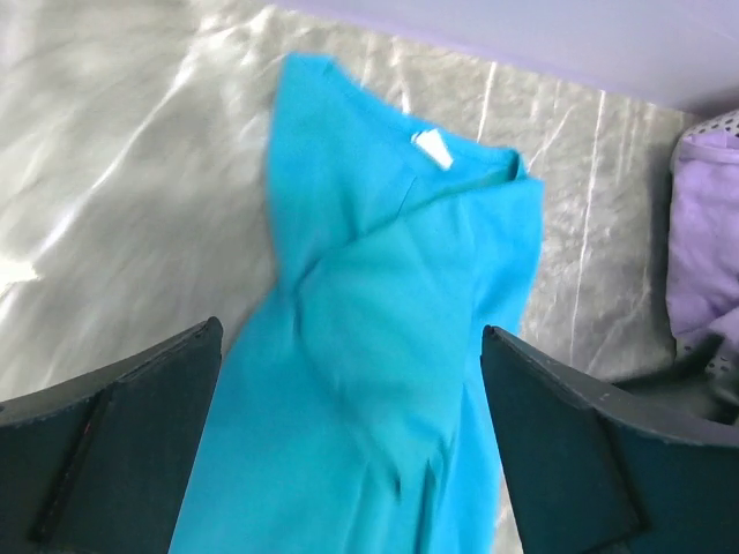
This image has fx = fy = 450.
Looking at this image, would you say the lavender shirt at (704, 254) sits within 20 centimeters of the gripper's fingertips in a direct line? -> no
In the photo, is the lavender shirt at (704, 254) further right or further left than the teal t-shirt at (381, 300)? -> right
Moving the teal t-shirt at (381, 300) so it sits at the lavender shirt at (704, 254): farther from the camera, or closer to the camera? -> farther
